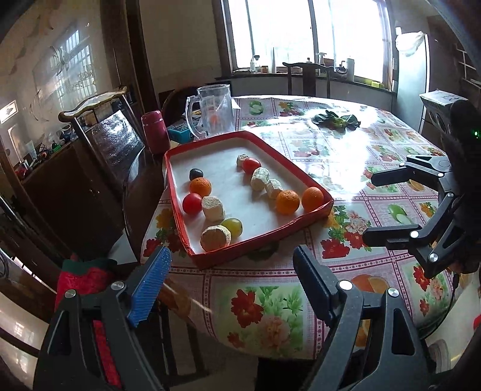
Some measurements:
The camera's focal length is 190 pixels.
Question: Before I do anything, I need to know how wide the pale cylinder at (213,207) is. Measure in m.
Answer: ~0.028 metres

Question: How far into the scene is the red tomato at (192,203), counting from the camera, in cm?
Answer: ~26.4 centimetres

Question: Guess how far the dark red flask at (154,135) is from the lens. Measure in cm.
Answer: ~50.4 centimetres

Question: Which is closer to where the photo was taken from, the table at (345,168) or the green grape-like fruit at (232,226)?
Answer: the green grape-like fruit

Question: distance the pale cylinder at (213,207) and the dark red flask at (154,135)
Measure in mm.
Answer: ~388 millimetres

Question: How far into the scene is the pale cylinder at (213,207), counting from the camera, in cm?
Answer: ~24.4 centimetres

